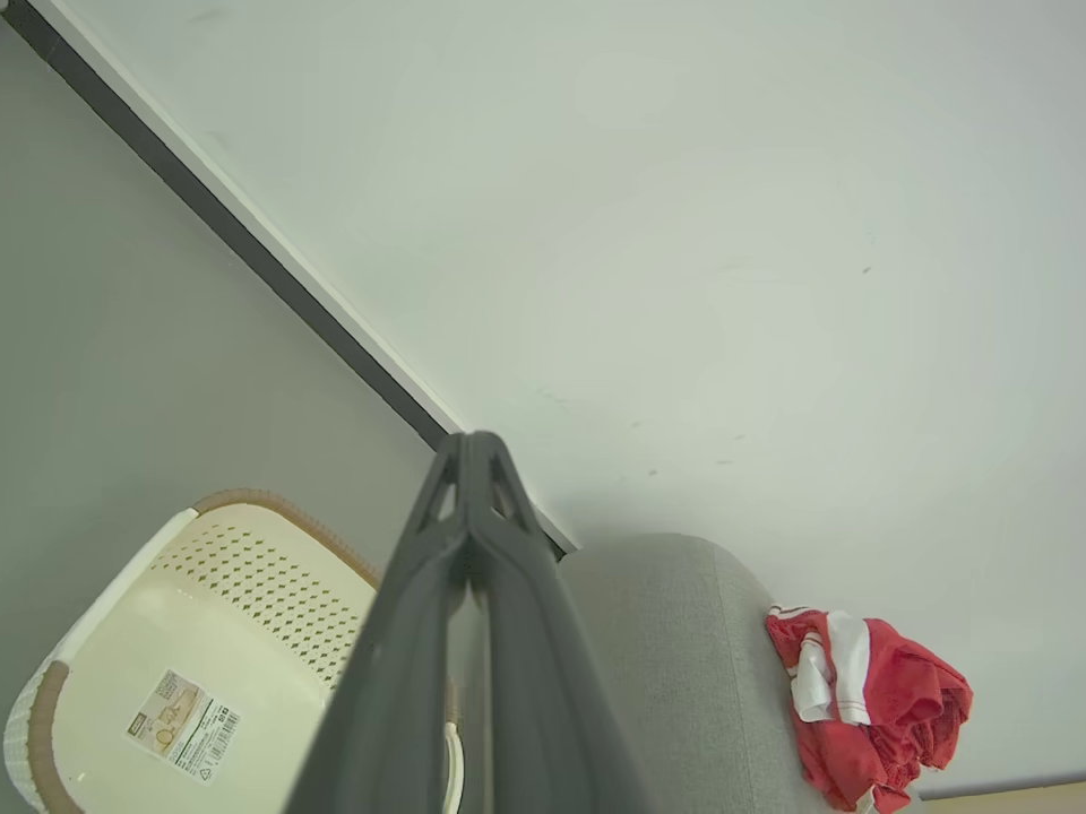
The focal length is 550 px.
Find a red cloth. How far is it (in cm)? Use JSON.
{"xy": [878, 693], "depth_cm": 51.9}
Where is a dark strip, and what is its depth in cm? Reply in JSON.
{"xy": [315, 320], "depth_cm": 73.2}
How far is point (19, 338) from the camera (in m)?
0.47
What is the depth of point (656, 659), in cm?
59.9
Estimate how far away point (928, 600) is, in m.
0.88
